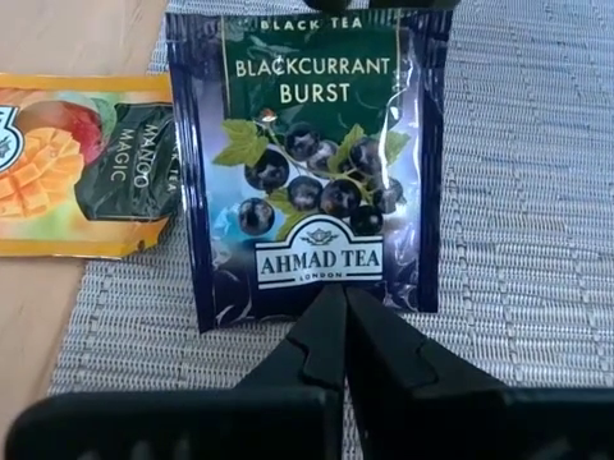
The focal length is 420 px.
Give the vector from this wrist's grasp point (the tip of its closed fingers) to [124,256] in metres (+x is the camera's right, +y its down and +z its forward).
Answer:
(-0.059, -0.012, 0.000)

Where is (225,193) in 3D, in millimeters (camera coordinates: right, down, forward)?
(-18, -8, 93)

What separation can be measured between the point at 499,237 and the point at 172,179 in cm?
9.7

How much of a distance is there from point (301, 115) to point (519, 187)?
80mm

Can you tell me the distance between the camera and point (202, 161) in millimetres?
91

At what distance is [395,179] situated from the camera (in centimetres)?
9.4

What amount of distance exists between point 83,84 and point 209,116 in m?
0.071

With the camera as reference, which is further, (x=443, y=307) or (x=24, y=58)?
(x=24, y=58)

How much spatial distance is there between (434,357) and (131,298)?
0.247ft

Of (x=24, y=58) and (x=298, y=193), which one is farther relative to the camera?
(x=24, y=58)

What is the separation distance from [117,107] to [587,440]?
139 mm

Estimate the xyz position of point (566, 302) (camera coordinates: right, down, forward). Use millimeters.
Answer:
(72, 20, 114)

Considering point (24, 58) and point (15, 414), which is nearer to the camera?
point (15, 414)

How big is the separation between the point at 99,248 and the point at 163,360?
0.115 ft

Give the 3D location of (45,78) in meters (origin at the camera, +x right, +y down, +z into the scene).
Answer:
(-0.084, -0.049, 0.134)

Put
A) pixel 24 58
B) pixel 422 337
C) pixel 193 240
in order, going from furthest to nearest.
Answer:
pixel 24 58 > pixel 193 240 > pixel 422 337

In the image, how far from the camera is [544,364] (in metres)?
0.106

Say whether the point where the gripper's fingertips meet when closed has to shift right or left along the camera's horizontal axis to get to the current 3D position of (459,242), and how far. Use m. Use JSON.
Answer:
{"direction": "right", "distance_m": 0.033}

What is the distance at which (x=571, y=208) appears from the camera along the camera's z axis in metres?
0.128

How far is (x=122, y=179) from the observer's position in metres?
0.119

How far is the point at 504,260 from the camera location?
0.118m

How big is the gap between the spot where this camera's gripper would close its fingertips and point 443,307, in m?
0.025

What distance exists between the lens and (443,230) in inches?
4.76

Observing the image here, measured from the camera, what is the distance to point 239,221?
0.094 metres

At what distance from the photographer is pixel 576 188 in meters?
0.132

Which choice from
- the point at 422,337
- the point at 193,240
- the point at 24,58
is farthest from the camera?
the point at 24,58

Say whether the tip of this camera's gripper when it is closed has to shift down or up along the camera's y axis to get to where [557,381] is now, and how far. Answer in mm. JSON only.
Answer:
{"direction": "down", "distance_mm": 19}
